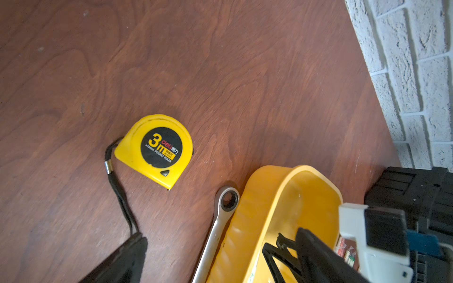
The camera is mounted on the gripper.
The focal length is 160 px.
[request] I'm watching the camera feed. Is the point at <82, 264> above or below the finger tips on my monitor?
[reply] below
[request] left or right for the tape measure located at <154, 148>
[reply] left
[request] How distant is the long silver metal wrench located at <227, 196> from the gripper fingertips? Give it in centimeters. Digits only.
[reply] 11.6
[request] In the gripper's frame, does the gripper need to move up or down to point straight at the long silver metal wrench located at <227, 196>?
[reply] down
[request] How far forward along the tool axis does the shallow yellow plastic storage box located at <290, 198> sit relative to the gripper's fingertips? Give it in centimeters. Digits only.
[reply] 13.9
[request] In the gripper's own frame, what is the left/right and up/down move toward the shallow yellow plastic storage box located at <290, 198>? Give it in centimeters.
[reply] 11.3 to the right; 11.3 down
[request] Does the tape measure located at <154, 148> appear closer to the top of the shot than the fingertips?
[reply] yes
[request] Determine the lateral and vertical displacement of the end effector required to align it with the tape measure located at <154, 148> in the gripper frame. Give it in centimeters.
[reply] 6.0 to the left; 2.2 up
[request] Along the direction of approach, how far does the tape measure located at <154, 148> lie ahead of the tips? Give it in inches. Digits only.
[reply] 2.3
